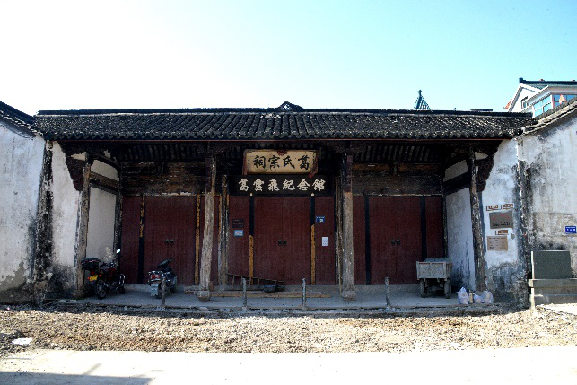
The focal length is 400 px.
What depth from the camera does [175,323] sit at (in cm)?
693

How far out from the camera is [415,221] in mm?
10477

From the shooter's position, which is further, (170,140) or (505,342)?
(170,140)

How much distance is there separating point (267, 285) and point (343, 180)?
3.23 meters

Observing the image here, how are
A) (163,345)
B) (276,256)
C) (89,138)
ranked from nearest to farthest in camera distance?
(163,345) → (89,138) → (276,256)

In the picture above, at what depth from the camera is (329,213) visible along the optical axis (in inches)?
412

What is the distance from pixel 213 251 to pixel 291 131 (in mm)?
3908

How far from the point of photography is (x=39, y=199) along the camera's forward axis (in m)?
8.38

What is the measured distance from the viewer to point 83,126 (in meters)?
9.42

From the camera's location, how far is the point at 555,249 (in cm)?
836

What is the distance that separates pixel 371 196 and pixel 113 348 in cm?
715

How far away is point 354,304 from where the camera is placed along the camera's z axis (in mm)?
8195

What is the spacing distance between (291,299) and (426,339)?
372 cm

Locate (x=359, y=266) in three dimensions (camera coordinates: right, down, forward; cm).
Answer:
(184, 193, 1028)

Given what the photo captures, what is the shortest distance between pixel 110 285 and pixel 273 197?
445 cm

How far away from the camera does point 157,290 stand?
9125 millimetres

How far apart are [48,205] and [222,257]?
415 cm

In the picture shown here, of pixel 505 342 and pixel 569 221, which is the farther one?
pixel 569 221

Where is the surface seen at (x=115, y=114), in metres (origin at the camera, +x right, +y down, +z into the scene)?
(-4.80, -2.16, 10.96)

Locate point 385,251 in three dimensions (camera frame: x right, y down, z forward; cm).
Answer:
(254, 155, 1037)

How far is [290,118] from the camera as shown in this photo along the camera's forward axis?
10.4 metres

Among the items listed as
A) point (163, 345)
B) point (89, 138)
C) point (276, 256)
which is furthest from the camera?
point (276, 256)

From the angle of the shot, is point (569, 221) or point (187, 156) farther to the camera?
point (187, 156)
